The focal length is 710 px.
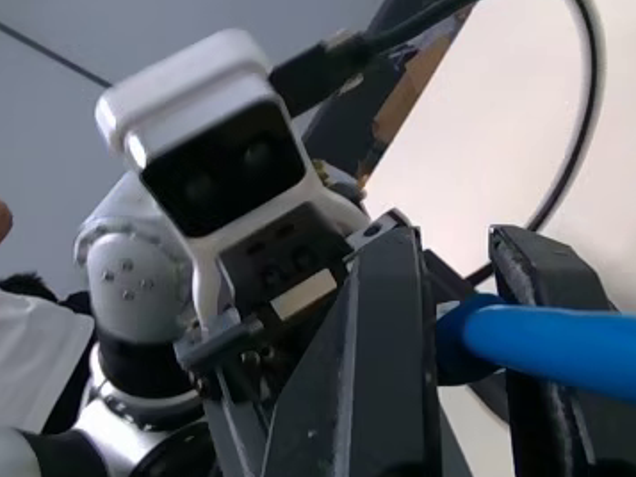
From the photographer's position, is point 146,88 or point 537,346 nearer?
point 537,346

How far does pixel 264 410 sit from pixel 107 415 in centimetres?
17.5

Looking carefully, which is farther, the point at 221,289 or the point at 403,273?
the point at 221,289

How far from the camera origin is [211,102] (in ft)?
0.569

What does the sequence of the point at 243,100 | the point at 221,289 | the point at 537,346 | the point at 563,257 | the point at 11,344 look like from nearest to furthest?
the point at 537,346 < the point at 563,257 < the point at 243,100 < the point at 221,289 < the point at 11,344

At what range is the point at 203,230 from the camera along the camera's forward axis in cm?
19.8

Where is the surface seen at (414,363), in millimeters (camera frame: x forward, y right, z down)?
(67, 9, 12)

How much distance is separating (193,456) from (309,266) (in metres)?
0.178

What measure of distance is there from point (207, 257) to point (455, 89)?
47.1cm

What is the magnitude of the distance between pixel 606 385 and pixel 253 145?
13.9cm

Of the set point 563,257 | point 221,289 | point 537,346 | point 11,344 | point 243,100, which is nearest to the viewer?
point 537,346

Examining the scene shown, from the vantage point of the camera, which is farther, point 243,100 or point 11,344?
point 11,344

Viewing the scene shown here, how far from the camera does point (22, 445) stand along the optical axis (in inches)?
13.17

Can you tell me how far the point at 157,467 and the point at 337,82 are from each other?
218 mm

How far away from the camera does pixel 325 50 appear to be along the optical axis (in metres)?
0.195

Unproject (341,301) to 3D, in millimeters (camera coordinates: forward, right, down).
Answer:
(77, 3, 7)

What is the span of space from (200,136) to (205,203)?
24 mm

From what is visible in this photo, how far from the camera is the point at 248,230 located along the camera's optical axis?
0.672 feet

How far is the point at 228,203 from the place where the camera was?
19.5cm

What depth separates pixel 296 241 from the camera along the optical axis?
0.201 meters

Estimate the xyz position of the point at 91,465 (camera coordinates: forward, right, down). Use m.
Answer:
(0.341, -0.103, 0.104)

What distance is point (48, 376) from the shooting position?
988mm

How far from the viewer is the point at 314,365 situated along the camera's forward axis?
7.1 centimetres
